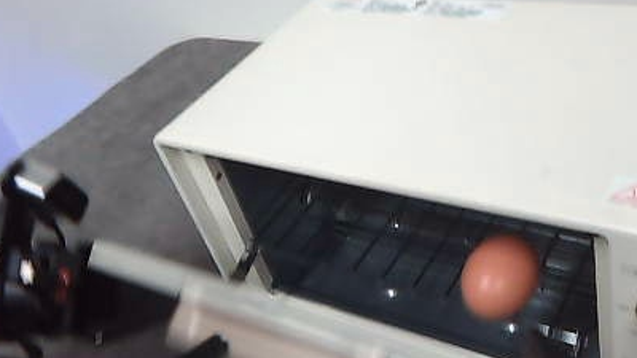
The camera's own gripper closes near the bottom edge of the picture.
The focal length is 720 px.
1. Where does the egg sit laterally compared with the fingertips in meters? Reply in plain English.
Centering the tool tip on the egg calls for a sideways translation of 0.073m right.
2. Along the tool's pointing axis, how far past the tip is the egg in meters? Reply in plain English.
The remaining forward travel before the fingers are even with the egg is 0.264m.
